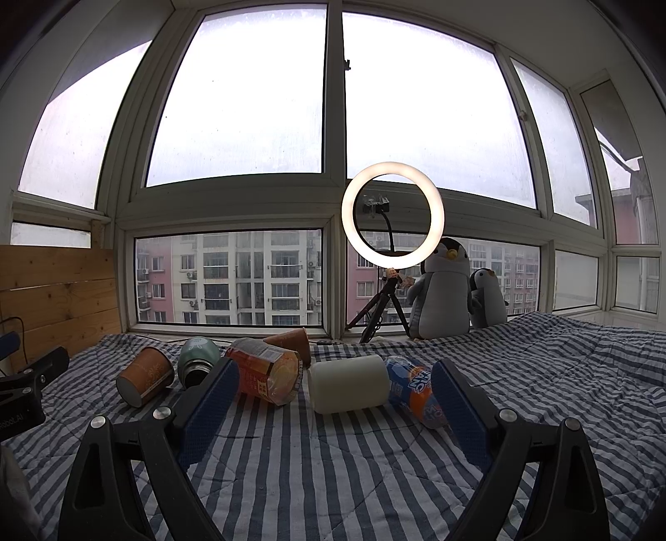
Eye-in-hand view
<question>How much distance lies between the surface at (245,371) and the surface at (247,424), point to point?</question>
<answer>Roughly 0.073 m in a straight line.</answer>
<question>How much distance lies between the surface at (550,323) and the surface at (176,292), point to point?</question>
<answer>Roughly 1.161 m in a straight line.</answer>
<question>How much distance lies between the surface at (207,128) and the surface at (344,414), point to point?</question>
<answer>Roughly 0.866 m in a straight line.</answer>
<question>Distance from camera: which is greater, the surface at (207,128) or the surface at (247,424)?</question>
<answer>I think the surface at (207,128).</answer>
<question>Which one is deeper in the image, the surface at (344,414) or the surface at (176,292)?</question>
<answer>The surface at (176,292) is farther.</answer>
<question>camera-to-surface at (550,323) minus camera-to-surface at (347,471)?</question>
<answer>Just about 0.353 m.</answer>
<question>From the camera's point of view, is the surface at (245,371) more than 0.2 m away? Reply YES or NO.</question>
<answer>YES</answer>
